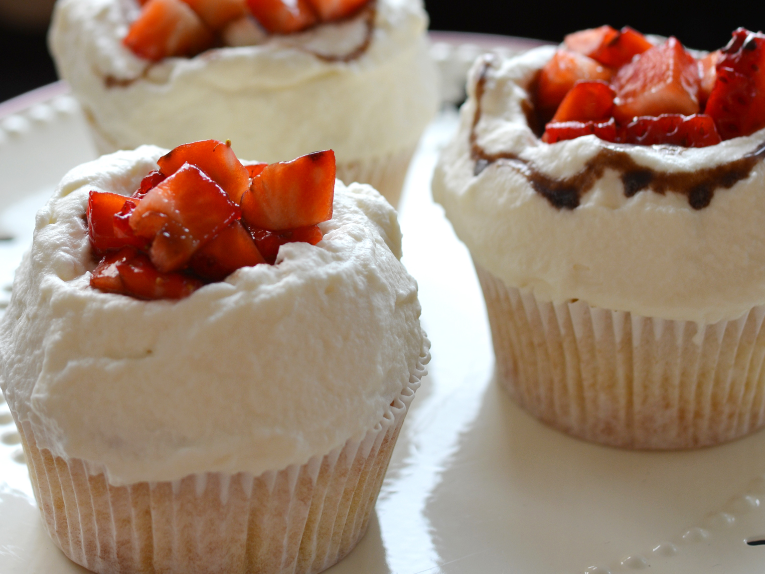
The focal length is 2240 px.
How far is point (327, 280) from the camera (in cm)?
41.5
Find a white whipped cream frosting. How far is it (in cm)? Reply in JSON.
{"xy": [209, 346], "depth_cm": 40.7}
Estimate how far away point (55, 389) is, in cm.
40.9
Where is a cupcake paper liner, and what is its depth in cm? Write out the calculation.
Pixel: (219, 517)
Edges: (51, 533), (374, 501)
Size in the image = √((374 − 51)² + (533 − 501)²) = 325 px
True size ≈ 6.0 cm
Depth = focal length × true size ÷ size in the image = 2240 × 6.0 ÷ 325 = 41.4 cm
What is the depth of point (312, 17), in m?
0.491
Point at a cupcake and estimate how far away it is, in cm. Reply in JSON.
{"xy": [209, 367], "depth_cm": 40.6}
